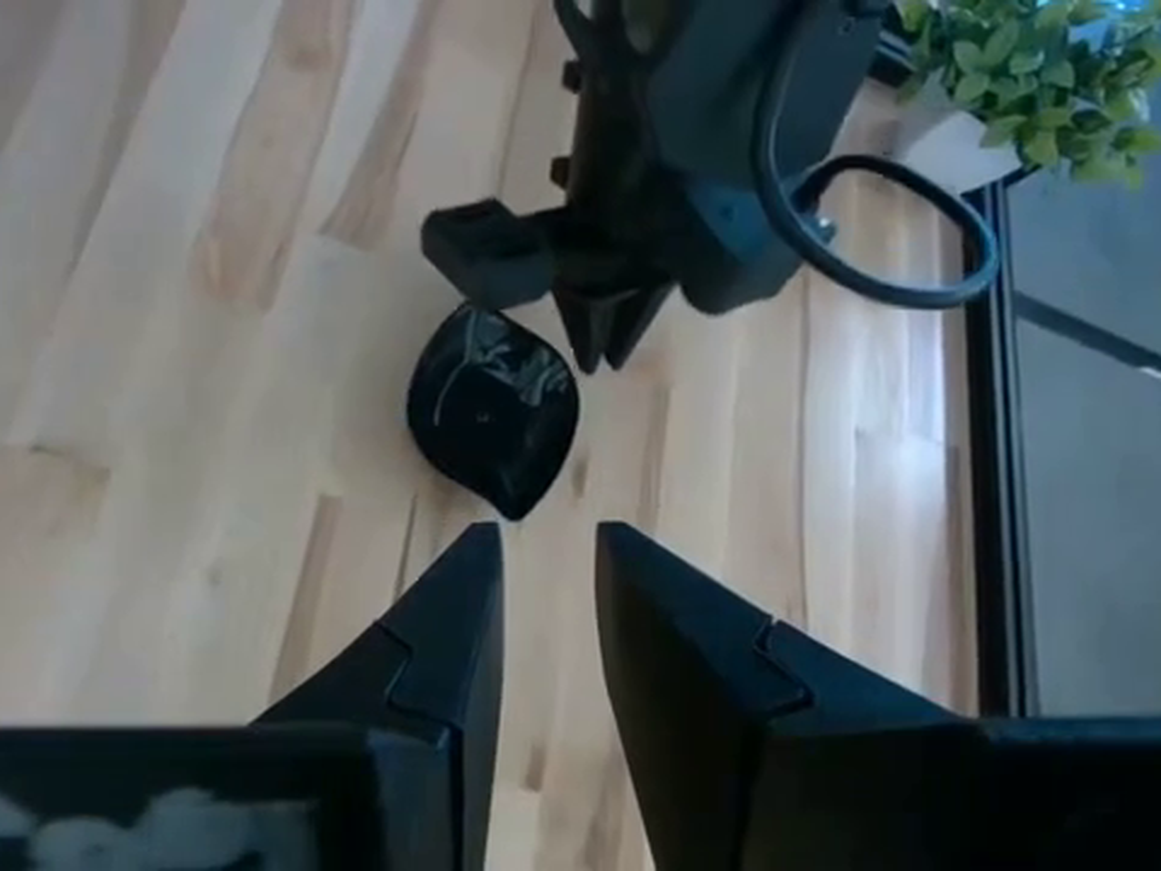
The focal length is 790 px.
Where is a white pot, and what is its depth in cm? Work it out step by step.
Pixel: (939, 148)
Edges: (904, 112), (989, 181)
Size in the image = sqrt((989 - 904)^2 + (181 - 112)^2) = 109 px
Actual size ≈ 7.5 cm
Distance = focal length * actual size / size in the image = 790 * 7.5 / 109 = 54.4 cm
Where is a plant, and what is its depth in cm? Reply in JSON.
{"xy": [1053, 81], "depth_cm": 45.3}
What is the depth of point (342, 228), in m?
0.40
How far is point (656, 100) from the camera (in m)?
0.22
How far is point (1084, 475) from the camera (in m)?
1.84
